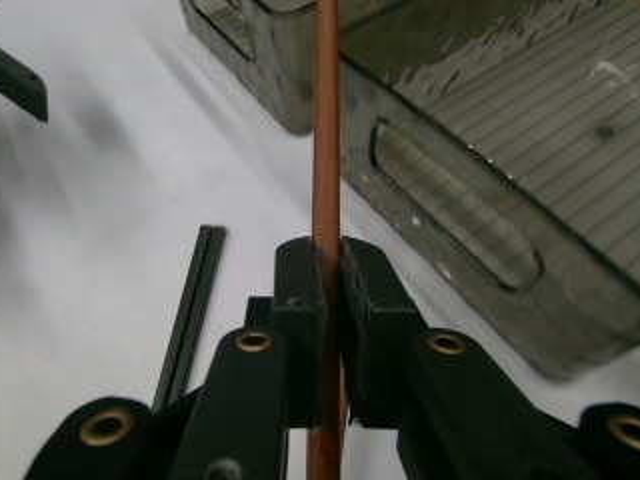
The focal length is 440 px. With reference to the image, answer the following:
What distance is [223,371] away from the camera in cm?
6.0

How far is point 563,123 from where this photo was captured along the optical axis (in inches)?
9.92

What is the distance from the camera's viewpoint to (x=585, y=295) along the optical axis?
0.14m

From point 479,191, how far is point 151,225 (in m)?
0.16

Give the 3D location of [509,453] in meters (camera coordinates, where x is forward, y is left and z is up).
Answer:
(0.050, -0.021, -0.023)

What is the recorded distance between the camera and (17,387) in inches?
7.29

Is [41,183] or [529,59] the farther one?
[529,59]

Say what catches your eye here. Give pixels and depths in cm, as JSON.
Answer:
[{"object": "stick", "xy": [325, 151], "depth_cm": 10.2}]

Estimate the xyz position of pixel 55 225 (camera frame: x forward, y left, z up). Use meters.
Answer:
(0.231, 0.149, 0.008)

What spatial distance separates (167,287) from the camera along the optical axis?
0.684ft

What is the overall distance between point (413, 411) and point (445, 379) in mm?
12

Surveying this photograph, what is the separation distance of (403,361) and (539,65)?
0.882 ft

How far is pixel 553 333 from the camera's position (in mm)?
160

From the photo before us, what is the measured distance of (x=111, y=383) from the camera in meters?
0.18

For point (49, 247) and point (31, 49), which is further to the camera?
point (31, 49)

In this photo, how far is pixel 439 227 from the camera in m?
0.18

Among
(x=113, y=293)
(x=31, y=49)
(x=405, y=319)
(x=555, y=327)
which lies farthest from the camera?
(x=31, y=49)

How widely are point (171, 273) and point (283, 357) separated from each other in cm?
16.4
